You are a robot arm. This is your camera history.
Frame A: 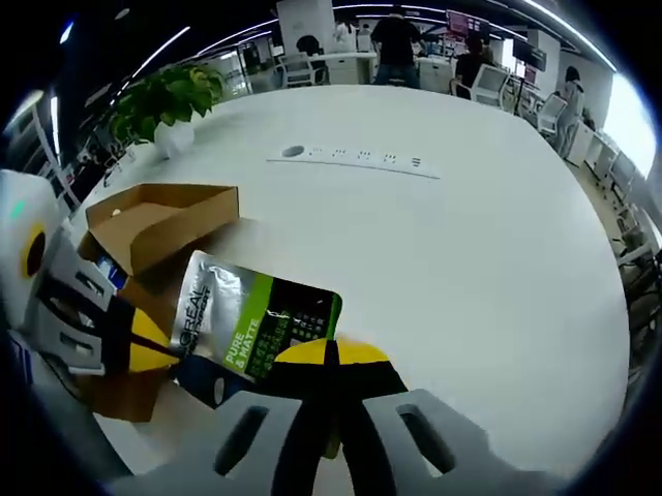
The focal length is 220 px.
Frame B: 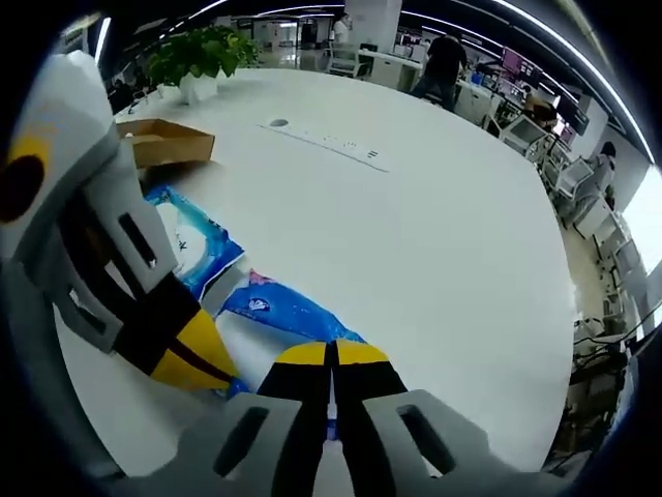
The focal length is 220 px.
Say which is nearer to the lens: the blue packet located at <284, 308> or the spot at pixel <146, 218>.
The spot at pixel <146, 218> is closest.
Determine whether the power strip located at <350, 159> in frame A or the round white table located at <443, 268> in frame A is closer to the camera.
The round white table is nearer the lens.
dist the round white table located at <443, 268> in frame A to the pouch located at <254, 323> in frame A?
17.8 centimetres or so.
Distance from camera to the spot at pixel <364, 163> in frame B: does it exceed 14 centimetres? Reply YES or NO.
YES
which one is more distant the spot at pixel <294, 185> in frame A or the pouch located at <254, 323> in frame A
The spot at pixel <294, 185> in frame A, I'd say.
